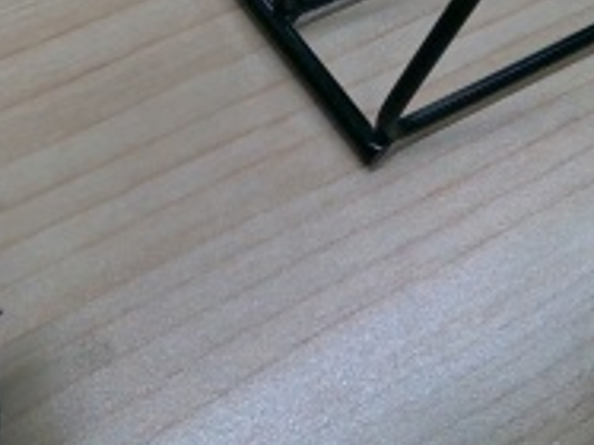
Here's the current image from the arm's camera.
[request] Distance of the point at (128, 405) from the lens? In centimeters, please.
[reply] about 9.7 cm
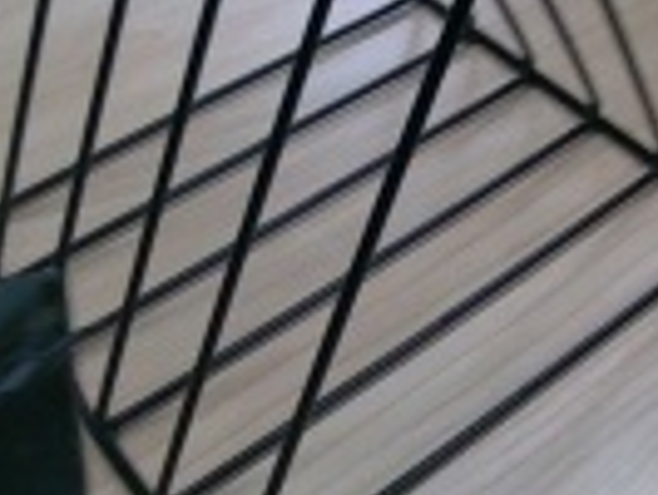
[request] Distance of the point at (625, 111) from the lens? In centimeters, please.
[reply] about 36.2 cm
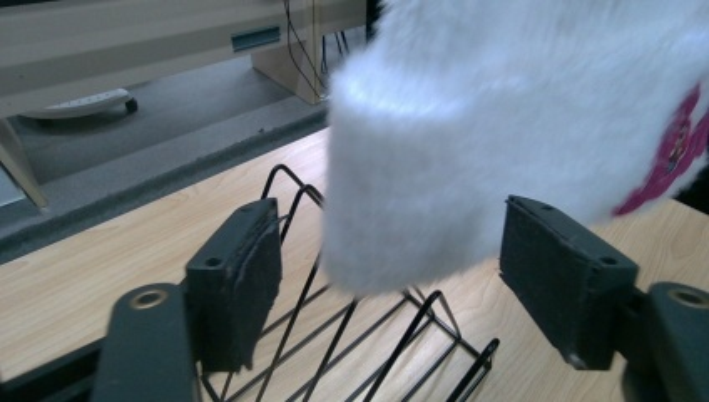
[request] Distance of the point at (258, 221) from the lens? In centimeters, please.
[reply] about 8.7 cm
